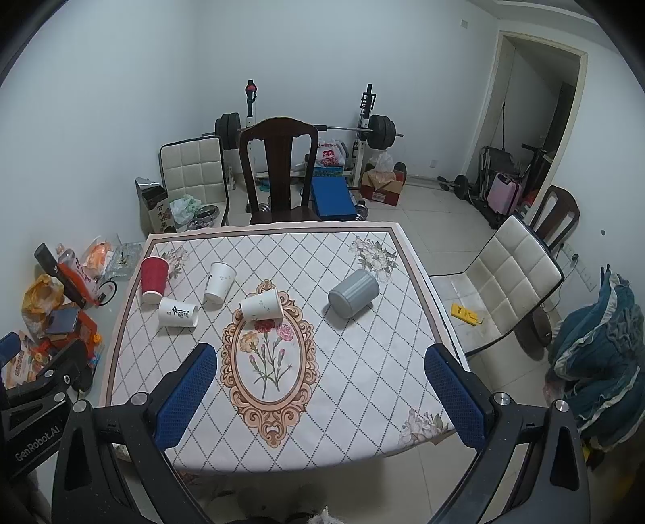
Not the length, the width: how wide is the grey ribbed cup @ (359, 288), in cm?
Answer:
7.6 cm
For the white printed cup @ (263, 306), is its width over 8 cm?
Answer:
nope
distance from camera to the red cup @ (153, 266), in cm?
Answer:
55.3 cm
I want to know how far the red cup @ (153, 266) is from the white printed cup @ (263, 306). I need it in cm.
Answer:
33.3 cm
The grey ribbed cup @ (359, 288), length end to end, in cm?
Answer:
12.0 cm
